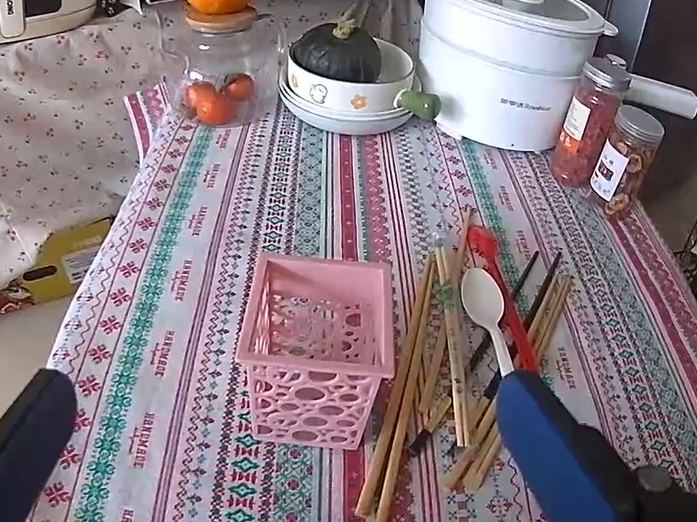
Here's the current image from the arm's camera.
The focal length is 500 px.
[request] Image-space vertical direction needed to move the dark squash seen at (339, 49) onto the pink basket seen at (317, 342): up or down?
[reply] Down
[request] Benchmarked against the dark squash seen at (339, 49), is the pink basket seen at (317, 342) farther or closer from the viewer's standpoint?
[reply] Closer
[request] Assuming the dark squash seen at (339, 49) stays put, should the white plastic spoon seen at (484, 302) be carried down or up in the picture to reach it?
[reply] Up
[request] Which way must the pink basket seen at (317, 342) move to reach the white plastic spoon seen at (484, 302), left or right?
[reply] Right
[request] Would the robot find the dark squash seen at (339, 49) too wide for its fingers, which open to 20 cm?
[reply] No
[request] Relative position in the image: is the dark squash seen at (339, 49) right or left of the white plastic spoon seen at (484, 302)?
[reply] Left
